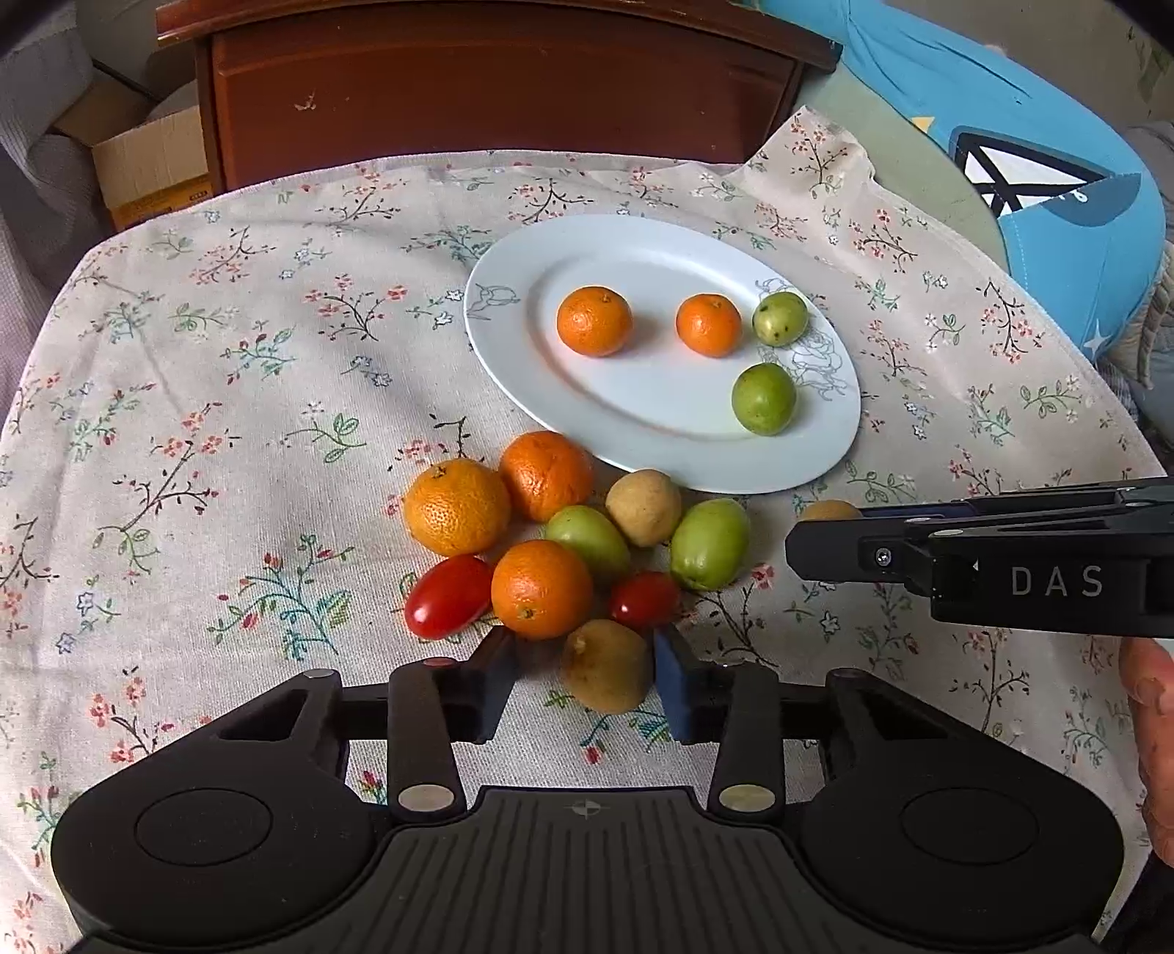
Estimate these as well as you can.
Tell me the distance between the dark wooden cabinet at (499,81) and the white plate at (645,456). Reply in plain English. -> They're about 28.7cm apart.
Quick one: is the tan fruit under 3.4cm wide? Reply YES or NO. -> YES
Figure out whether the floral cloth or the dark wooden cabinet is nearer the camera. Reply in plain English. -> Should be the floral cloth.
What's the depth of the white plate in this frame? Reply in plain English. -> The depth is 20.5cm.
